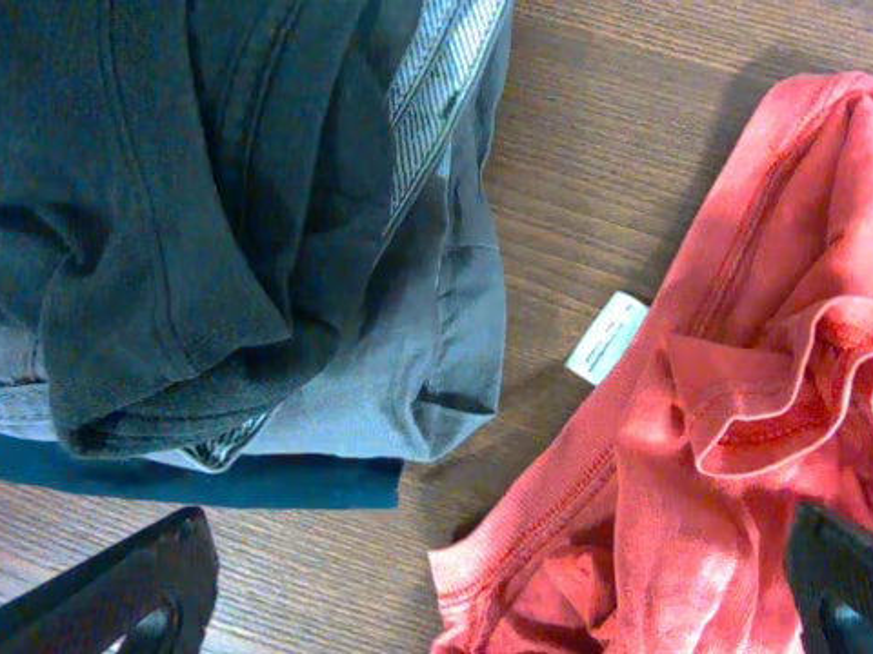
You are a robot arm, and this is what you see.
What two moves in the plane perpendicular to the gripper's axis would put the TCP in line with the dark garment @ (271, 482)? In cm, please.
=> 7.3 centimeters left and 5.3 centimeters down
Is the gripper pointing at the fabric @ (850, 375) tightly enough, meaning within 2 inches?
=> No
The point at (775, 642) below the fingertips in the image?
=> Yes
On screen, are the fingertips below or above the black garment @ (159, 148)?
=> Below
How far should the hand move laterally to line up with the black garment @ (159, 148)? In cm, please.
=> 8.6 centimeters left
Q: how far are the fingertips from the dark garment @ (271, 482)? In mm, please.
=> 116 millimeters
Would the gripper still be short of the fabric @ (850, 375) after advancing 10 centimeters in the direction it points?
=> No
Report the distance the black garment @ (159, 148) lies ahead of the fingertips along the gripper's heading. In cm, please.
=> 8.0 centimeters
